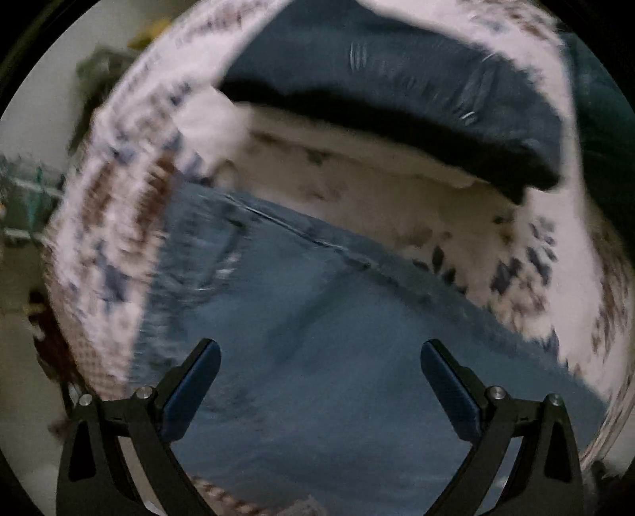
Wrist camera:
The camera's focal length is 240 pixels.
### Give the 3D distance separating pixel column 169, row 243 and pixel column 276, row 176.
(A) 0.065 m
(B) 0.136 m
(B) 0.136 m

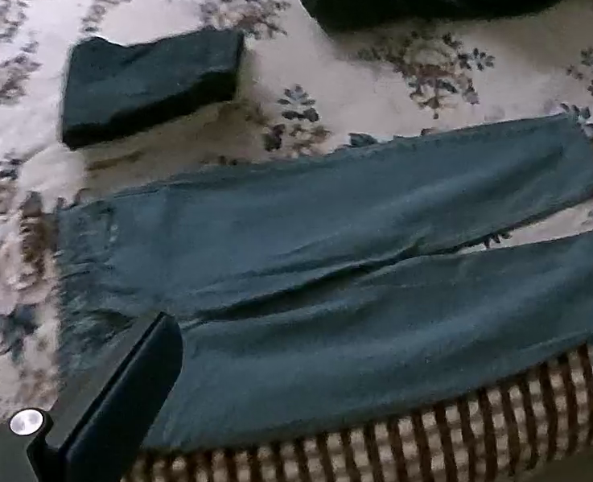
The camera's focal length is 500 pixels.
### Give the 3D distance separating pixel column 535, row 396 and pixel column 548, row 234.
(A) 0.376 m
(B) 0.252 m
(B) 0.252 m

